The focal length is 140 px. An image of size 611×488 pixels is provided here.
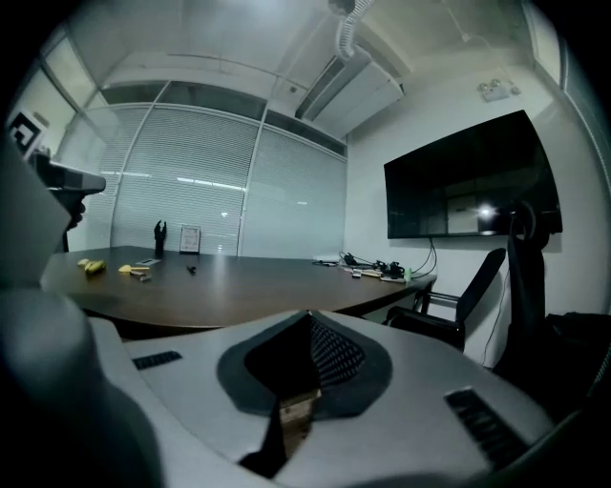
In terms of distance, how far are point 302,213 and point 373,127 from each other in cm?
157.1

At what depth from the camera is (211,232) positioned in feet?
3.79

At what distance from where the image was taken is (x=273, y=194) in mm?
1434

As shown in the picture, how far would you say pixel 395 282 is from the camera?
0.71 m

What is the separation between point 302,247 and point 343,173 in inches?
47.06

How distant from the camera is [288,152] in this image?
150.6cm

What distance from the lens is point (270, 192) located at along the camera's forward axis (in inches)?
55.89

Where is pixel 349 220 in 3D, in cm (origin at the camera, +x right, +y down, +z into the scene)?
(55.0, -24.1, 181.6)

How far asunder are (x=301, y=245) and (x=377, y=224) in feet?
2.83

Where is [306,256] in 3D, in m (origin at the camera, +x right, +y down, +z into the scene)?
(-0.005, 0.201, 1.624)

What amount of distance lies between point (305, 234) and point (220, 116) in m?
1.62

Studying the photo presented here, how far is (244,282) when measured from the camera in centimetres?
52.3

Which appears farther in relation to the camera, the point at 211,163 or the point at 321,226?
the point at 321,226

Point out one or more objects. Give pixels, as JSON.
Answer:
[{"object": "wall screen", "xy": [474, 180]}, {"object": "black chair", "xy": [459, 295]}]

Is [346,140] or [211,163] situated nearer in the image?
[211,163]

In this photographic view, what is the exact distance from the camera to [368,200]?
1585mm

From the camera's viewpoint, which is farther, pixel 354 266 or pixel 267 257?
pixel 267 257

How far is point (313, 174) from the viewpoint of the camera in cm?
166.4
